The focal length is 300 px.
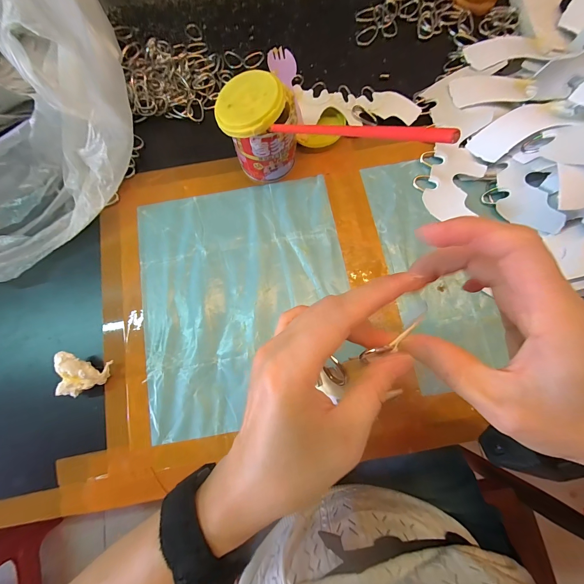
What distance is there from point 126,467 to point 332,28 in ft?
1.806

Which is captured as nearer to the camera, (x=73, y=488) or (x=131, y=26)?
(x=73, y=488)

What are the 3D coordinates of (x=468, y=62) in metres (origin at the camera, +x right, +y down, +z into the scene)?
(0.203, -0.263, 0.338)

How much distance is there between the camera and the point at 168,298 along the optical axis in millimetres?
307

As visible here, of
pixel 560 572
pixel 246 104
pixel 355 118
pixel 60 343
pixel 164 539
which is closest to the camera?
pixel 164 539

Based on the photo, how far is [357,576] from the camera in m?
0.270

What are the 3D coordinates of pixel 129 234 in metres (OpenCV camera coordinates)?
(-0.179, -0.063, 0.324)

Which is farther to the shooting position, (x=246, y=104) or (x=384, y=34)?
(x=384, y=34)

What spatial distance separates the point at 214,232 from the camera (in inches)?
12.57

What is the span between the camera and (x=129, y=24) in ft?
1.270

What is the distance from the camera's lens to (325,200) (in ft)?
1.060

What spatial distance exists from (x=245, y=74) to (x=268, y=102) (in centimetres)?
4.2

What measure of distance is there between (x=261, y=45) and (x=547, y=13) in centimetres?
33.9

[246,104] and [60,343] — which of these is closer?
[246,104]

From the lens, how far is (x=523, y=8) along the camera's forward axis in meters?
0.358

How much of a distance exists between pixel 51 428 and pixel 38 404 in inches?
1.08

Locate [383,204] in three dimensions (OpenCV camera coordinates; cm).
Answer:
(10.0, -9.5, 32.1)

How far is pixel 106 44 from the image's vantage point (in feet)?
0.980

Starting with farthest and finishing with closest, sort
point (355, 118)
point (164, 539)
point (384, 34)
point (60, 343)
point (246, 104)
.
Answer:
point (384, 34), point (355, 118), point (60, 343), point (246, 104), point (164, 539)

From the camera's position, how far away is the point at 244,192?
1.087ft

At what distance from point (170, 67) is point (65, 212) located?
0.211 m

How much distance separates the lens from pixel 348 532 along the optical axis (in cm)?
31.6

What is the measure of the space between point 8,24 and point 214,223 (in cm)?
21.0
